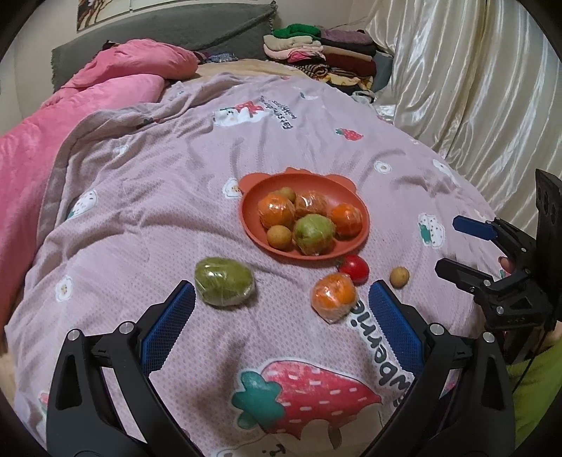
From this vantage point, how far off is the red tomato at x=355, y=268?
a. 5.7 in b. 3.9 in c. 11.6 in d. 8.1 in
d. 8.1 in
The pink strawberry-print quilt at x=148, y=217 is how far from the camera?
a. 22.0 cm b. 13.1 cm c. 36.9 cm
a. 22.0 cm
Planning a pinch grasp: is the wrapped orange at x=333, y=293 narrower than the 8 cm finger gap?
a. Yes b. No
a. Yes
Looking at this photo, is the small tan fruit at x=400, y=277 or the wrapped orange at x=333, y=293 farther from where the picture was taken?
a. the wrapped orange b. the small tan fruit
b. the small tan fruit
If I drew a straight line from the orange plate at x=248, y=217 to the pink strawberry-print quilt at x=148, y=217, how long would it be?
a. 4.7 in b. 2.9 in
a. 4.7 in
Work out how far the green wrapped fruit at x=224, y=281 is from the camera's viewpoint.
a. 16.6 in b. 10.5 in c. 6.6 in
c. 6.6 in
